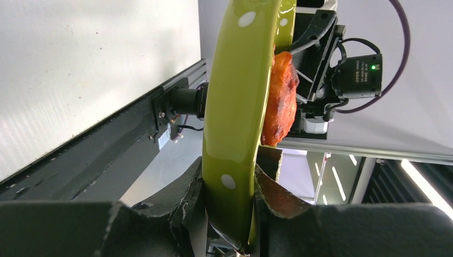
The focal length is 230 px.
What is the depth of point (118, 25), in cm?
33.5
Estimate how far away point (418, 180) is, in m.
2.666
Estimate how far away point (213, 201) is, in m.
0.100
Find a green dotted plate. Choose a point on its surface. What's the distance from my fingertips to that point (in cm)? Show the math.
Where the fingertips would meet: at (227, 159), depth ≈ 14.9 cm
Green dotted plate: at (258, 20), depth ≈ 8.5 cm
Forward = object depth − fingertip depth = 8.5 − 14.9 = -6.4 cm
Right of the fingertips ≈ 1.2 cm
Down from the fingertips ≈ -5.9 cm
Total distance = √(forward² + right² + down²) = √((-6.4)² + 1.2² + (-5.9)²) = 8.8 cm
